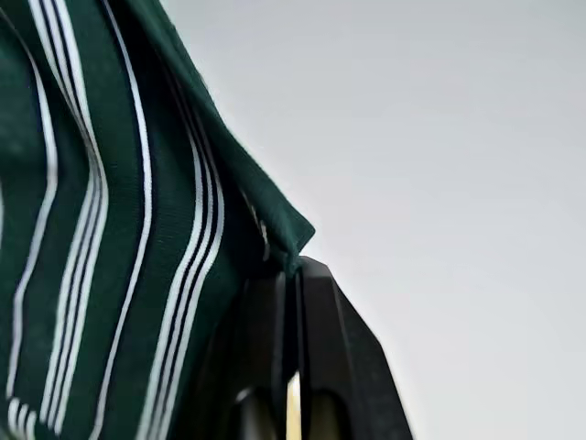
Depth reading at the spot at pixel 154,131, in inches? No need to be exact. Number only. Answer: 4
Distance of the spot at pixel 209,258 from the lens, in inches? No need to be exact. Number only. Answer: 4
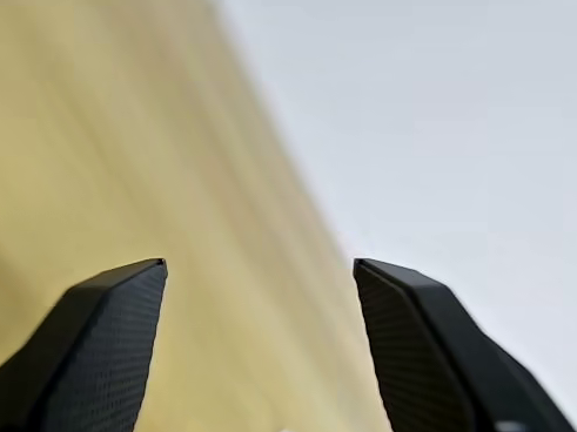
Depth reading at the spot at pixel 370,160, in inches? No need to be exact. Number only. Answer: 21
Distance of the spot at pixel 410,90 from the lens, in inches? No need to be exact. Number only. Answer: 19
